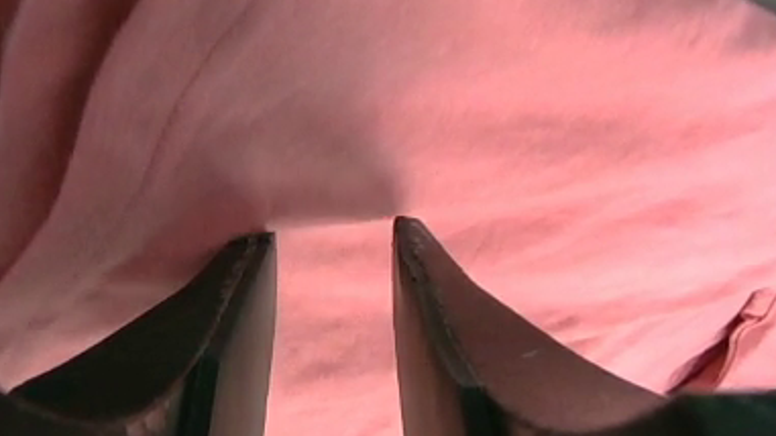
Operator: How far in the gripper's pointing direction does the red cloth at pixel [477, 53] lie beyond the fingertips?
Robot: ~1.9 centimeters
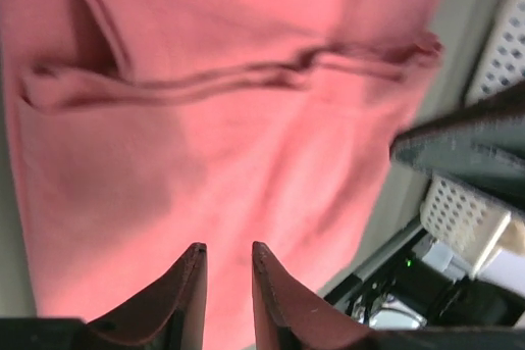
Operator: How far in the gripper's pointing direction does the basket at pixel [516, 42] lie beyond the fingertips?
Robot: ~22.2 centimeters
